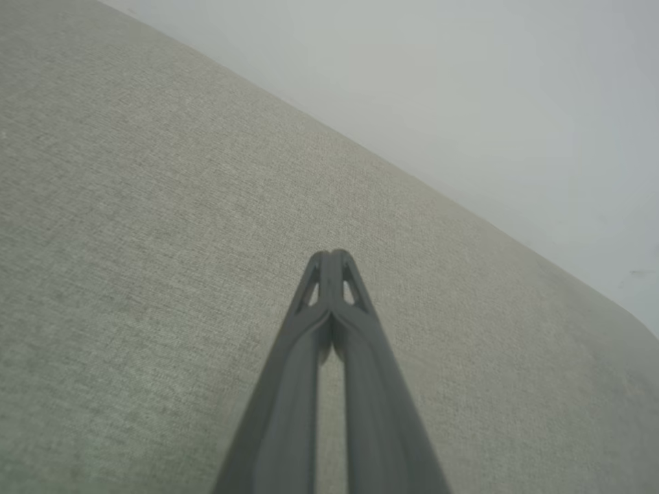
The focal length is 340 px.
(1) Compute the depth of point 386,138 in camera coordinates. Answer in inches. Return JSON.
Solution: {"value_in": 23.5}
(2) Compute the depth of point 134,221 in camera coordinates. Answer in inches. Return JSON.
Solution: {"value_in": 7.5}
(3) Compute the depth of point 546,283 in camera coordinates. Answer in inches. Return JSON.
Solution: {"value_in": 16.5}
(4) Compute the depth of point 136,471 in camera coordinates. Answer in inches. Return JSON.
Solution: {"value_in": 5.2}
